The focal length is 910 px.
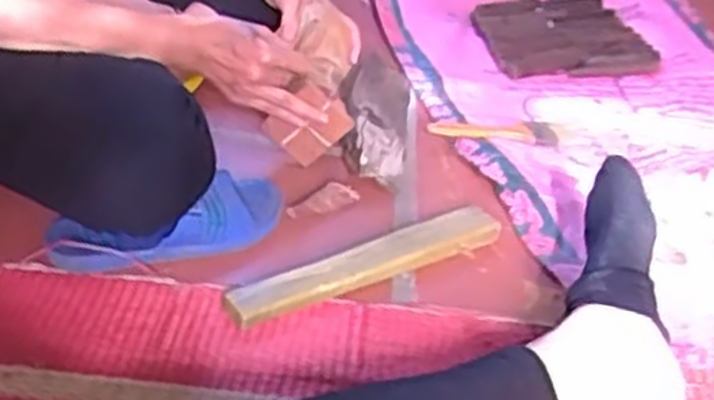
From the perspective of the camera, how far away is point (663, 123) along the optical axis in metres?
1.08

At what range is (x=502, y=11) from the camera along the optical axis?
4.153ft

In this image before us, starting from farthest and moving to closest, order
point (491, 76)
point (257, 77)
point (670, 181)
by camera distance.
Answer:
1. point (491, 76)
2. point (670, 181)
3. point (257, 77)

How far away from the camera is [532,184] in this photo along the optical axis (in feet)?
3.15

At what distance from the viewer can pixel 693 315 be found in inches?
31.86

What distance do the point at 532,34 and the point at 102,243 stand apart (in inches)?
27.56

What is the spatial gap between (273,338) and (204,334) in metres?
0.06

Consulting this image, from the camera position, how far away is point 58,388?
2.157ft

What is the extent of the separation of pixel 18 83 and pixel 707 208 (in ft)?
2.21

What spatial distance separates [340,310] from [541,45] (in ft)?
1.95

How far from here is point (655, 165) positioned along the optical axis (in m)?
0.99

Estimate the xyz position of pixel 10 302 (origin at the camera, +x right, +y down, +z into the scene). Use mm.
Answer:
(-282, 83, 721)

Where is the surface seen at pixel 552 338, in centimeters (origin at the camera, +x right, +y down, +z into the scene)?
(14.3, 10.2, 68.0)

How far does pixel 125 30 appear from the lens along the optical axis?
0.83 metres

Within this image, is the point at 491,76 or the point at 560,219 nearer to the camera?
the point at 560,219

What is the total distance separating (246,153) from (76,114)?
0.26 metres

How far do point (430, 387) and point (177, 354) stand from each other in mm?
207

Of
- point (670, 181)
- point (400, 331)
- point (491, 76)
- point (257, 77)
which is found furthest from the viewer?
point (491, 76)

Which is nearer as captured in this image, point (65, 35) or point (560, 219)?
point (65, 35)

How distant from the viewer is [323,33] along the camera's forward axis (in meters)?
1.01

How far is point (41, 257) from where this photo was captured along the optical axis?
761 mm

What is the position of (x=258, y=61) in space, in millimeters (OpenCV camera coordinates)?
(-94, -132, 860)

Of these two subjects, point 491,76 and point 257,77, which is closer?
point 257,77
